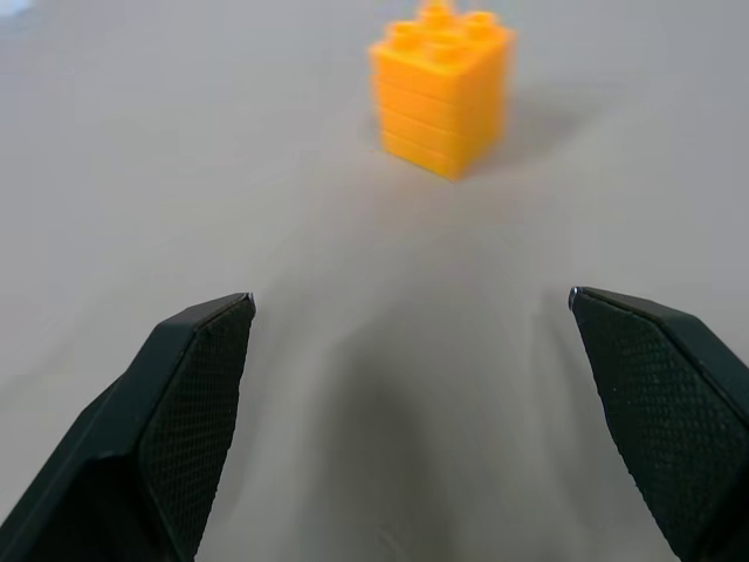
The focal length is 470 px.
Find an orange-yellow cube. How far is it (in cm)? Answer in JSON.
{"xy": [440, 63], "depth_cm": 13.2}
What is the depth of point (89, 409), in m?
0.062
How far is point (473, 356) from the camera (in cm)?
11.1
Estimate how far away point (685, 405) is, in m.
0.064
